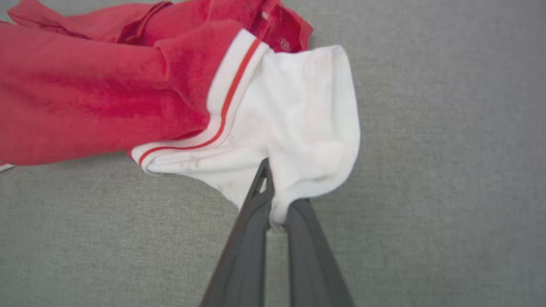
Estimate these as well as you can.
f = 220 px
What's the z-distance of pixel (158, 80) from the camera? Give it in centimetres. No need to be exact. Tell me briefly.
About 13 centimeters from the camera.
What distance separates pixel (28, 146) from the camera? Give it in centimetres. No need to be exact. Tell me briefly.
Estimated at 15 centimeters.
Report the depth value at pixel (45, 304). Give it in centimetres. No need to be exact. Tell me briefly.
Approximately 16 centimeters.
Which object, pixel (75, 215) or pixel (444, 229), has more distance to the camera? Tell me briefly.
pixel (75, 215)
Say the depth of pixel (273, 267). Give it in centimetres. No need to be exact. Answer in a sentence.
Its depth is about 14 centimeters.
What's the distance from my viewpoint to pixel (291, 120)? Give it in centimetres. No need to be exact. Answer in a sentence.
It's 12 centimeters away.
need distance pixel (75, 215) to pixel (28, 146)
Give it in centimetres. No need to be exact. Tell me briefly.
Straight line: 6 centimeters.
